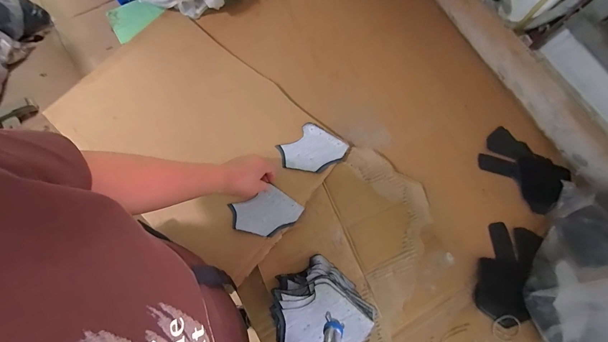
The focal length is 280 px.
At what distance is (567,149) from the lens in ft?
1.928

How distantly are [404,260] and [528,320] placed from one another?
9.70 inches

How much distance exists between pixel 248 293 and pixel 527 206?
587 millimetres

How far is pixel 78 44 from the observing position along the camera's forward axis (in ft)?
4.883

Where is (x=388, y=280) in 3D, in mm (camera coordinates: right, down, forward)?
(163, 210, 548)

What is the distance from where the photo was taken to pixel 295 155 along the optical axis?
59.1cm

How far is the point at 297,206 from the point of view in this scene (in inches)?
22.25

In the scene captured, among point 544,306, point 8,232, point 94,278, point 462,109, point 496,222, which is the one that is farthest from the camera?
point 462,109

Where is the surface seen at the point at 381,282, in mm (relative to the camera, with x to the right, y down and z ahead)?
(150, 214, 548)

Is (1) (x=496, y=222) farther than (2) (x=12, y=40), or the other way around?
(2) (x=12, y=40)

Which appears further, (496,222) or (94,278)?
(496,222)

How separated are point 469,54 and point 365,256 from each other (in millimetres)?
560

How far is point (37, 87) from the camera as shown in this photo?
1442 mm

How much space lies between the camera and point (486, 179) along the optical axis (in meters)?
0.599

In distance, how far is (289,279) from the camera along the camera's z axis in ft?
1.666

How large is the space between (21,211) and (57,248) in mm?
29

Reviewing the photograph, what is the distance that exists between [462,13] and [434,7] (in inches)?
6.06

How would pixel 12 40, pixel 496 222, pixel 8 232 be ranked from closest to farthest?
pixel 8 232, pixel 496 222, pixel 12 40

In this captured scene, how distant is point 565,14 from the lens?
0.507 metres

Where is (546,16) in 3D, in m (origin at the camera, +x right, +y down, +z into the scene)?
(0.459, -0.291, 0.538)

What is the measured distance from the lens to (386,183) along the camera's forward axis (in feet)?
1.900

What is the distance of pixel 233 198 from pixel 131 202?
203 millimetres

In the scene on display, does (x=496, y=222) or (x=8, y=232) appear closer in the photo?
(x=8, y=232)
